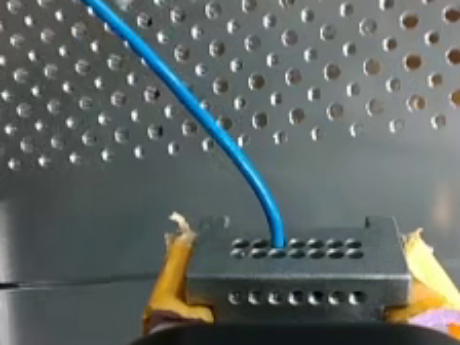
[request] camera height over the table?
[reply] 12.2 inches
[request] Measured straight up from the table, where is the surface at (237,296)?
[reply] 8.2 inches
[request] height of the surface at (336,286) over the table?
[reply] 8.1 inches
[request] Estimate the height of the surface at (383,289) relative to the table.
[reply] 8.0 inches
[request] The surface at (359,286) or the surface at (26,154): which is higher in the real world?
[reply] The surface at (359,286)
